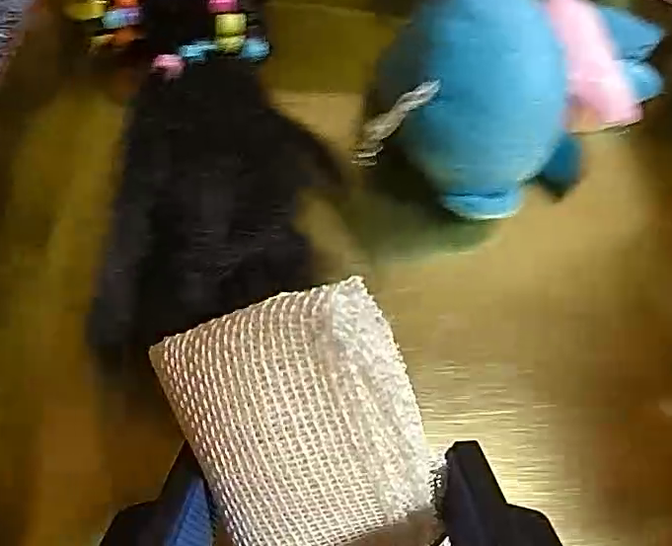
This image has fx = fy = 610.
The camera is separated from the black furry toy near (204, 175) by 6.0 in.
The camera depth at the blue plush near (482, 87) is 6.5 in.
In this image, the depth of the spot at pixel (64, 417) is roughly 5.8 in.
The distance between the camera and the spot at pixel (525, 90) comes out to 6.6 in.
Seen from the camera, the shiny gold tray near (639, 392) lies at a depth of 7.5 in.
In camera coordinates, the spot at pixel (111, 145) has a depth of 7.5 in.
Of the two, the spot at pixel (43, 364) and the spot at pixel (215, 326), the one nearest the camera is the spot at pixel (215, 326).
